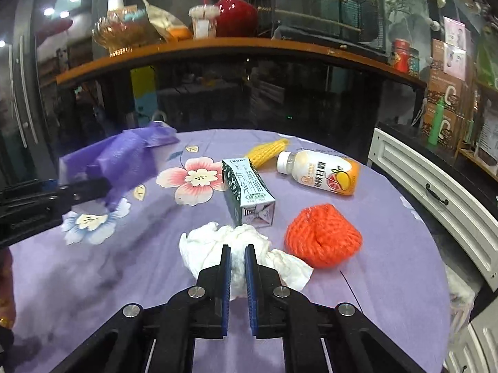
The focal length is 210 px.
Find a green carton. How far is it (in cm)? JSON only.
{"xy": [249, 192], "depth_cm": 26.3}
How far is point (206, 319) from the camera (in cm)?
6.6
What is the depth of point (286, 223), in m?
0.281
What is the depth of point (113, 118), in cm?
85.8
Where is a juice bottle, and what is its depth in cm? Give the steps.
Pixel: (319, 177)
Opposite edges: (313, 188), (321, 151)
Size in pixels = sqrt((321 - 313)**2 + (188 - 151)**2) = 38 px
True size ~ 6.1 cm
Distance = focal length * true size / size in pixels = 210 * 6.1 / 38 = 33.7 cm
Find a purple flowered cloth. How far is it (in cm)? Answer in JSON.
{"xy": [374, 285], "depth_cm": 18.9}
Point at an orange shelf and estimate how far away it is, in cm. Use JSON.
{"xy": [236, 49], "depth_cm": 52.8}
